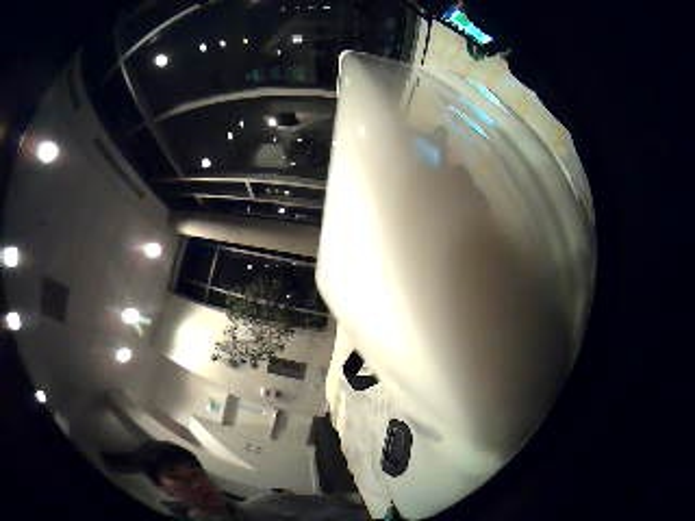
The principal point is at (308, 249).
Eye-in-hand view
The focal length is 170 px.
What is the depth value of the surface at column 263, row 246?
285 cm

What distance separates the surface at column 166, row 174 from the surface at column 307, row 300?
358 cm

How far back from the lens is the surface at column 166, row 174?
210 cm

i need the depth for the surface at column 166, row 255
297 cm

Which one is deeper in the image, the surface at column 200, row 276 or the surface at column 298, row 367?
the surface at column 200, row 276

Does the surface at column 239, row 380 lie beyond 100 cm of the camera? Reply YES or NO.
YES

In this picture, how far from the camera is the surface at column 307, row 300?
348 cm

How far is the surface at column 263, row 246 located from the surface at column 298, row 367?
223 cm

